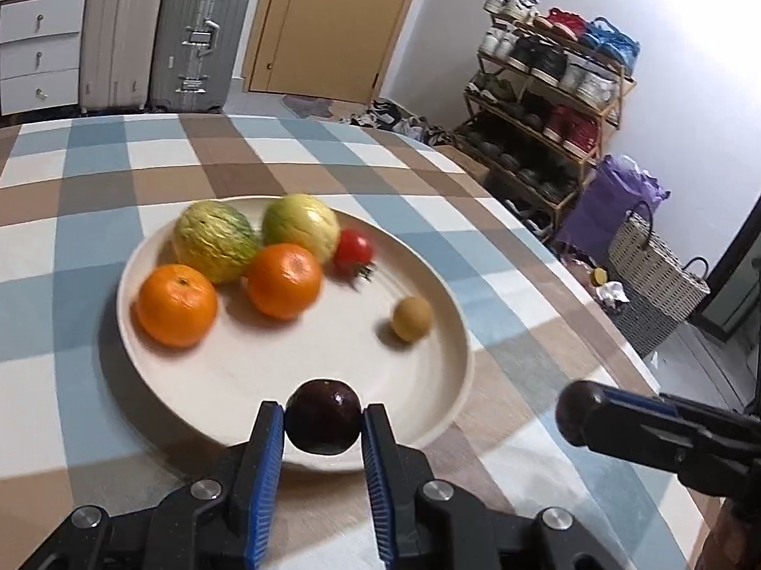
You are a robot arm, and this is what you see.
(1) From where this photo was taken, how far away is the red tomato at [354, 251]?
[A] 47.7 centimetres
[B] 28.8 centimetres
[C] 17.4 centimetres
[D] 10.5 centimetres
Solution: B
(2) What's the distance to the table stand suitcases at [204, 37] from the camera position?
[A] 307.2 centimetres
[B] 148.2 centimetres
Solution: B
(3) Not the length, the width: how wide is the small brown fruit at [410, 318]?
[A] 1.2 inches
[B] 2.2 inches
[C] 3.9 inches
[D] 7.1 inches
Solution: A
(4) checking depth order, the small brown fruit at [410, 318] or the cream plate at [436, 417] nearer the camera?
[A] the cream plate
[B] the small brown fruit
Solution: A
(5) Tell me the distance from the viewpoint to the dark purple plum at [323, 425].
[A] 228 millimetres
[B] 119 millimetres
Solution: B
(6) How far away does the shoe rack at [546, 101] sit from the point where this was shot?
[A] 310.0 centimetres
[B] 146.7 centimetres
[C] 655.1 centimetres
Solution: B
